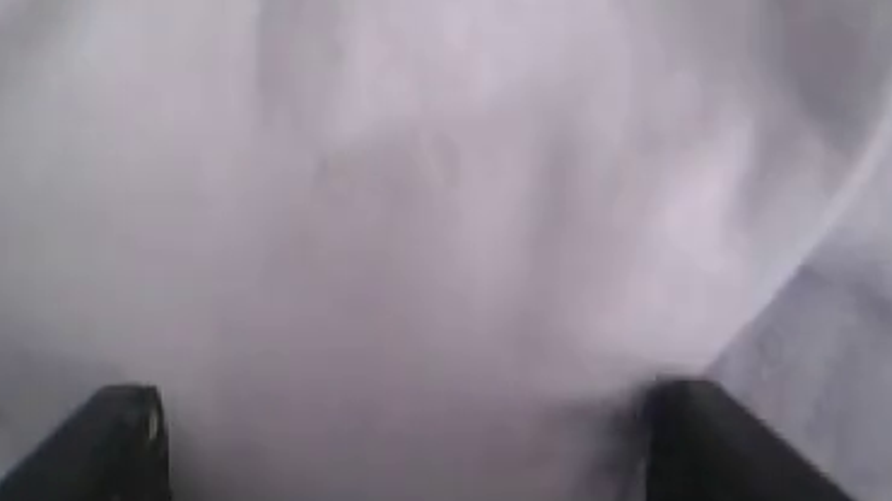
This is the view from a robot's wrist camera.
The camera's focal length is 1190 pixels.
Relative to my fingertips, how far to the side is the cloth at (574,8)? 1.6 cm to the right.
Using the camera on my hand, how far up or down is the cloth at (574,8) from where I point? 4.5 cm up.
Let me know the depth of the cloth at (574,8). 11.9 cm.
